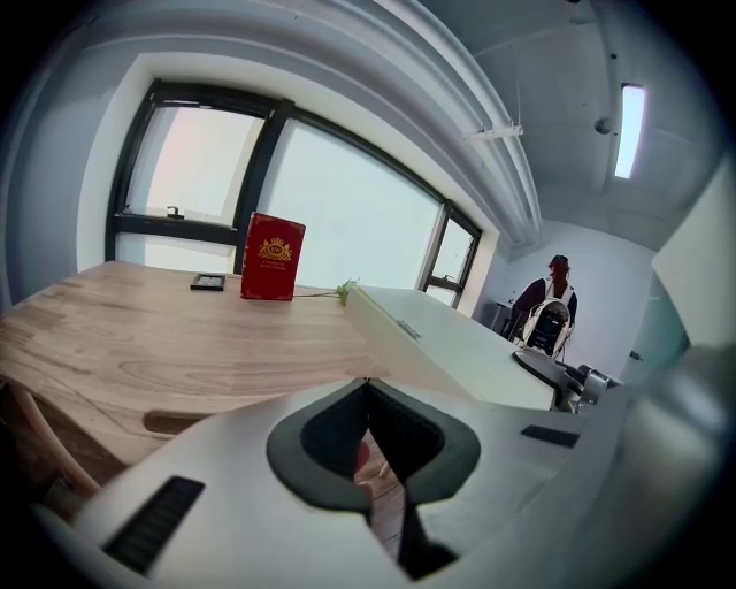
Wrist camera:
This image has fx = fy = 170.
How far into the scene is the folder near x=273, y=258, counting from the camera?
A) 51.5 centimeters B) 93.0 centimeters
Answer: A) 51.5 centimeters
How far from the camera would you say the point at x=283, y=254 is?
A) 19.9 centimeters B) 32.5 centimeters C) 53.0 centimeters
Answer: C) 53.0 centimeters
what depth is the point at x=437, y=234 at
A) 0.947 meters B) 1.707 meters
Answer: B) 1.707 meters
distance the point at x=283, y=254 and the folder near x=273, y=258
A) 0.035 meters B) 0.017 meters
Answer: A) 0.035 meters
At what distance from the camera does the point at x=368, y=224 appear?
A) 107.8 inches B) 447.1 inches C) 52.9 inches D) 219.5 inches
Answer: C) 52.9 inches
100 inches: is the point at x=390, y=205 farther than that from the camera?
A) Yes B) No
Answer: B) No
